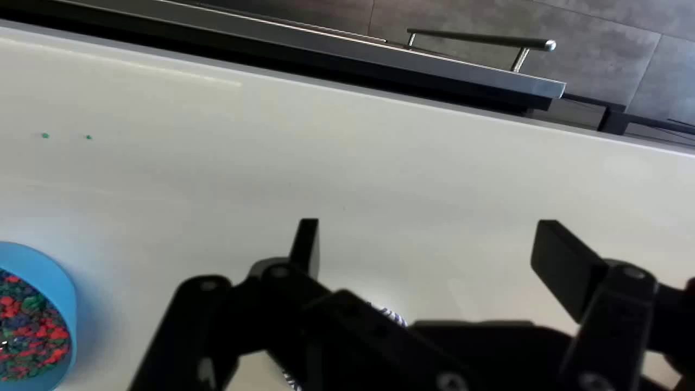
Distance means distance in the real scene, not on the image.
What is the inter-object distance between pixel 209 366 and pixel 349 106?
310 mm

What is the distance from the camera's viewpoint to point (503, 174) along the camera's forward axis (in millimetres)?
416

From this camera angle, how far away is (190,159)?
37.0cm

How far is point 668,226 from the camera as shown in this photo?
0.47 meters

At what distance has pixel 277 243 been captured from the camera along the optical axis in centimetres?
41.8

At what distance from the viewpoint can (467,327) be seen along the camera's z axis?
0.10m

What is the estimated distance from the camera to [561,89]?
44.0cm

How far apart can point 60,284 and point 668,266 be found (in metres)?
0.68

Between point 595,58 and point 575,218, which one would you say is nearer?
point 575,218

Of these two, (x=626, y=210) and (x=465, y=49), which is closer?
(x=626, y=210)

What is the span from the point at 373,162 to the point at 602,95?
1.35 meters

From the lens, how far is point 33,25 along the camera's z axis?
33.5 cm

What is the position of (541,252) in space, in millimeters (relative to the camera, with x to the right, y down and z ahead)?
(74, 21, 155)

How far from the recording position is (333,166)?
39.0 cm

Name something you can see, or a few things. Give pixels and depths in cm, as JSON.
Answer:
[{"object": "blue bowl", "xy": [37, 266], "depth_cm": 35.8}]

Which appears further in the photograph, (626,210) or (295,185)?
(626,210)

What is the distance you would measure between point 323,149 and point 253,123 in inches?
2.71

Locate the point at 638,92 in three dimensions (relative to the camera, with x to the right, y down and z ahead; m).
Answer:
(1.010, -0.368, 1.396)
